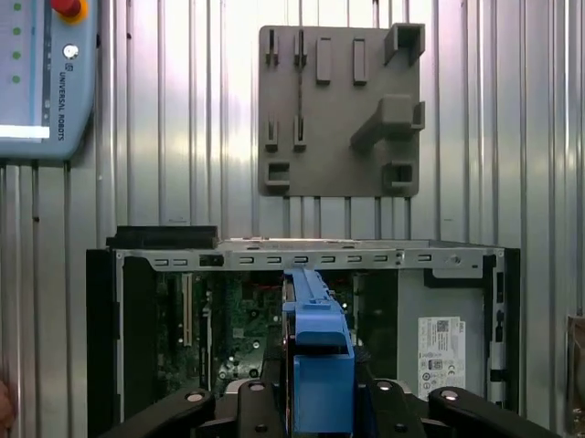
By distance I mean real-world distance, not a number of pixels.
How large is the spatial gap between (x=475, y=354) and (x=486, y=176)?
0.26 m

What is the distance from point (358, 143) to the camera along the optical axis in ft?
1.48

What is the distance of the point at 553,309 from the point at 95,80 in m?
0.68

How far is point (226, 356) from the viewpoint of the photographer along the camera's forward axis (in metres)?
0.45

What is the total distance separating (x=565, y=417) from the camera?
1.596 feet

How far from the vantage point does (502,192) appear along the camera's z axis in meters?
0.48

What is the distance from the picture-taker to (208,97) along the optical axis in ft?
1.54

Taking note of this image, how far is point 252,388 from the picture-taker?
11.4 cm

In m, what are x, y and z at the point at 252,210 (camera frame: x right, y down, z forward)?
(-0.049, -0.017, 0.471)

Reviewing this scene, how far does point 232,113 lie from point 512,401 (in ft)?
1.41

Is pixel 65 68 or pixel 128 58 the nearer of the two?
pixel 65 68

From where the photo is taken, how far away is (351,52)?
463 millimetres

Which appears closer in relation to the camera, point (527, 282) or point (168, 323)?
point (168, 323)

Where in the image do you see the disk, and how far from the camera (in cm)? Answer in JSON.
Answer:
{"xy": [319, 350], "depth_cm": 13.0}

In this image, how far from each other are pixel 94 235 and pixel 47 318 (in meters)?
0.12

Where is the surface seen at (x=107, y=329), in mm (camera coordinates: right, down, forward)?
(-147, 86, 290)

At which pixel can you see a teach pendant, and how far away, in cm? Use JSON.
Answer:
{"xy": [46, 77], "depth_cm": 42.4}

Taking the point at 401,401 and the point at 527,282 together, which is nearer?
the point at 401,401

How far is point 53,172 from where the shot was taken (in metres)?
0.46
